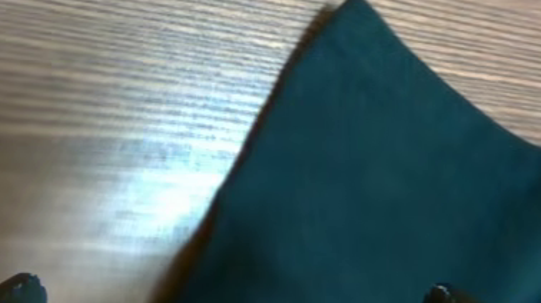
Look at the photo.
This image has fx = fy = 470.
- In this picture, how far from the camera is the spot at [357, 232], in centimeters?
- About 18.2 cm.
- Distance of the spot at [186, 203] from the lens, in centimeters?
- About 16.0 cm.
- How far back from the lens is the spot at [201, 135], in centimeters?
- About 16.4 cm.
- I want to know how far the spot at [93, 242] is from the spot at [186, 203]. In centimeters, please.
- About 3.3 cm.
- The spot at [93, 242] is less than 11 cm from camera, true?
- No.
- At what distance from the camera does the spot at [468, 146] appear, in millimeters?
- About 204 mm.
